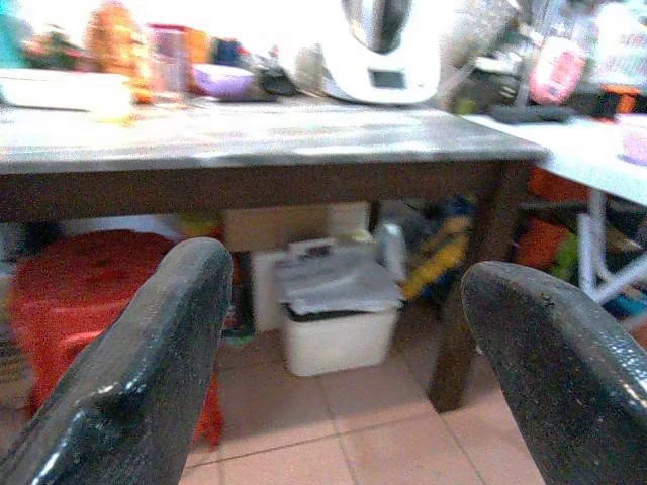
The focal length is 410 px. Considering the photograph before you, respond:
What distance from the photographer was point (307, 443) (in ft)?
3.16

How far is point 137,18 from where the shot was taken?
1.03 metres

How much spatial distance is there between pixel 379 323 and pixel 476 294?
3.372 ft

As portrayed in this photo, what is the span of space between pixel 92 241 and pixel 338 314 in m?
0.59

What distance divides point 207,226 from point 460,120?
0.71 m

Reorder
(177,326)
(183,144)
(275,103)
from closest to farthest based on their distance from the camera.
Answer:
(177,326)
(183,144)
(275,103)

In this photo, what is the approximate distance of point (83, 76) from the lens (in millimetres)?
777

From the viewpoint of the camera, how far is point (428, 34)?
1046 millimetres

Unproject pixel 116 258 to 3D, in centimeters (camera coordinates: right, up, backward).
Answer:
(-42.2, -3.1, -82.5)

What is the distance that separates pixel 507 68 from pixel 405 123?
467 mm

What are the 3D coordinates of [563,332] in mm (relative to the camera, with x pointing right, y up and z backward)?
(40, -15, -68)

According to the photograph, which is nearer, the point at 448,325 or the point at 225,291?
the point at 225,291

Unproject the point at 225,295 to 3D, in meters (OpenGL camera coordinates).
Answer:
(-0.024, -0.013, -0.098)

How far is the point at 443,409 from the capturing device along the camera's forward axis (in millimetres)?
1056

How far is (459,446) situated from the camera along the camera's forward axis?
3.219 ft

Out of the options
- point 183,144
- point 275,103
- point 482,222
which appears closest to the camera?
point 183,144

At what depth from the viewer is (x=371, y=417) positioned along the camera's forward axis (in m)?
1.03

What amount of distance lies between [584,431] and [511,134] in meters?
0.84

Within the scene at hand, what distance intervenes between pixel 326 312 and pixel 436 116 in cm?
54.0

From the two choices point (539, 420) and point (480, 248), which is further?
point (480, 248)

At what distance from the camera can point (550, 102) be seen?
1.02 meters

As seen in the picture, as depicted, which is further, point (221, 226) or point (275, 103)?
point (221, 226)

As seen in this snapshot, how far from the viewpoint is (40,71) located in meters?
0.78
